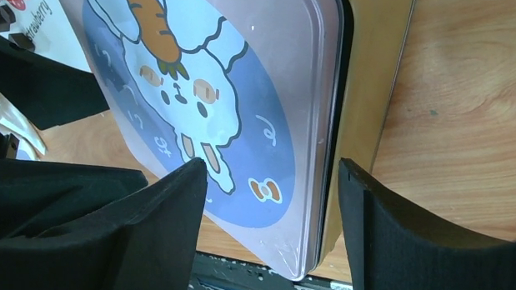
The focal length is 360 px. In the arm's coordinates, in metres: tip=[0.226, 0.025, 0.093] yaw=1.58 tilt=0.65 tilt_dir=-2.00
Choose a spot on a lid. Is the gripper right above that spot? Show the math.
Lid: pixel (212, 71)
Going straight down, the gripper lands at: (288, 150)
Gap right in the picture ≈ -0.043 m
Gap up in the picture ≈ 0.025 m
Picture right, in the arm's axes = (cos(yaw), sin(yaw)) = (cos(1.58), sin(1.58)) = (-0.009, 1.000)
Picture up, in the arm's axes = (-sin(yaw), cos(yaw)) = (-1.000, -0.009)
Move = gap right × picture right + gap up × picture up = -0.043 × (-0.009, 1.000) + 0.025 × (-1.000, -0.009) = (-0.025, -0.043) m
Goal = tip + move = (0.226, 0.025) + (-0.025, -0.043) = (0.201, -0.018) m
Length of the move = √((-0.025)² + (-0.043)²) = 0.050 m
Lined up (within 0.02 m)? 0.050 ≥ 0.02, so no
